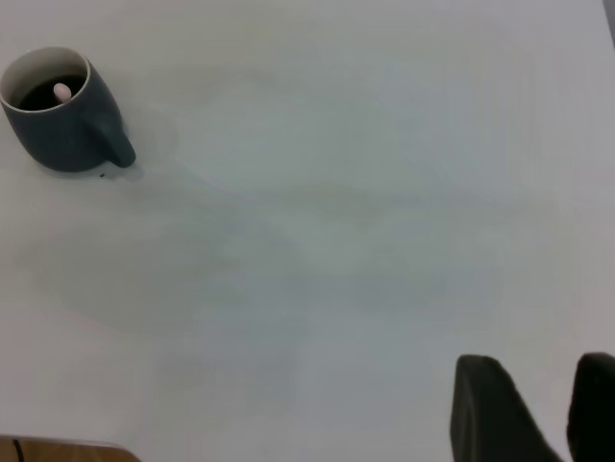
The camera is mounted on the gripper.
Relative to the camera, is the point at (x=114, y=386) farther off than the point at (x=157, y=220)?
(A) No
(B) Yes
(A) No
Depth-wise, the point at (x=253, y=115) or the point at (x=468, y=270): which comes first?
(A) the point at (x=253, y=115)
(B) the point at (x=468, y=270)
(B) the point at (x=468, y=270)
The point at (x=201, y=222) from the point at (x=60, y=74), distance?
(A) 0.105m
(B) 0.187m
(B) 0.187m
